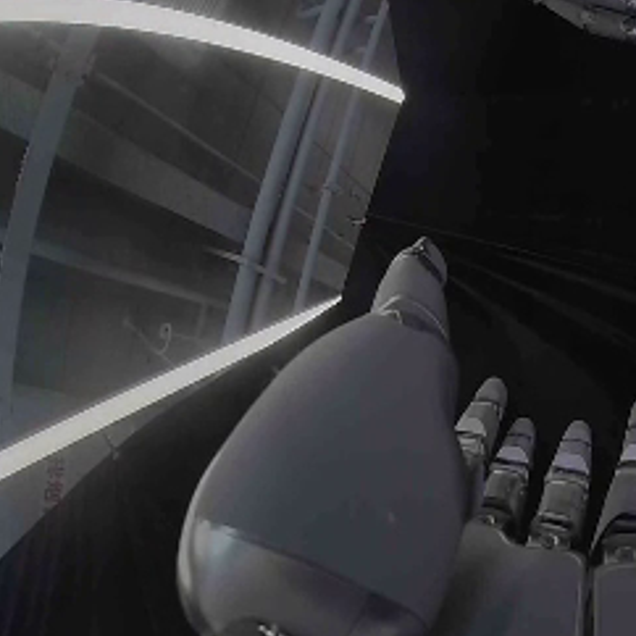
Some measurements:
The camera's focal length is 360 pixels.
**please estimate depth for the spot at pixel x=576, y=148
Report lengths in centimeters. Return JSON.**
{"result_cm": 100.7}

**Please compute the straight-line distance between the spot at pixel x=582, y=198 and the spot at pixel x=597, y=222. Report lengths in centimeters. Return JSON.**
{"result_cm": 10.1}

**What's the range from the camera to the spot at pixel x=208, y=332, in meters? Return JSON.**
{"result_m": 2.466}

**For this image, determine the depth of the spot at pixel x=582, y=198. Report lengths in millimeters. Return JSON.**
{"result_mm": 941}

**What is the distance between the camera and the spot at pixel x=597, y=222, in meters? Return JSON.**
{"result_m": 0.879}

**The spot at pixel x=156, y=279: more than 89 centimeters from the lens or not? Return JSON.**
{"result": true}

